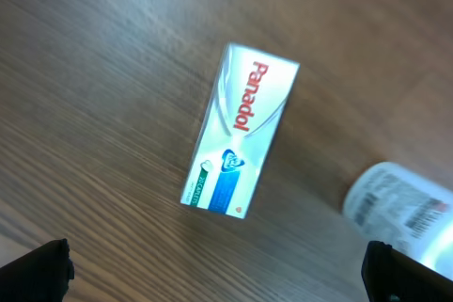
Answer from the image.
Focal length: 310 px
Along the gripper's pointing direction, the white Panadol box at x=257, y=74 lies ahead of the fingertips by 0.14 meters.
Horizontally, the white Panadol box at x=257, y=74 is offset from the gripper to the right.
